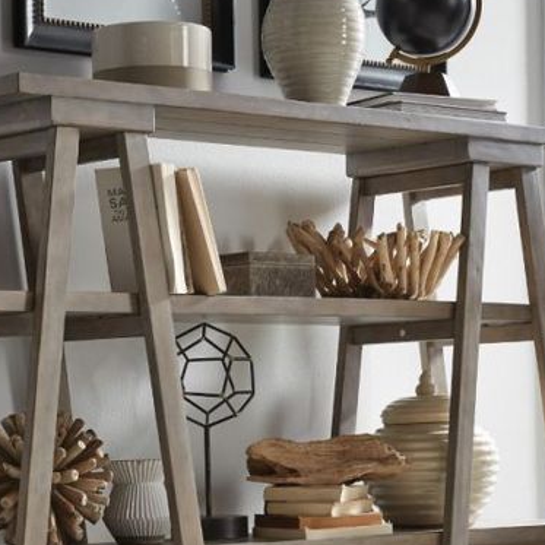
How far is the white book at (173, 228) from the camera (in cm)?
288.9
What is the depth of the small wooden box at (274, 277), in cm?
313.3
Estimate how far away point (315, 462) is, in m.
3.19
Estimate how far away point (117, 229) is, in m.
3.00
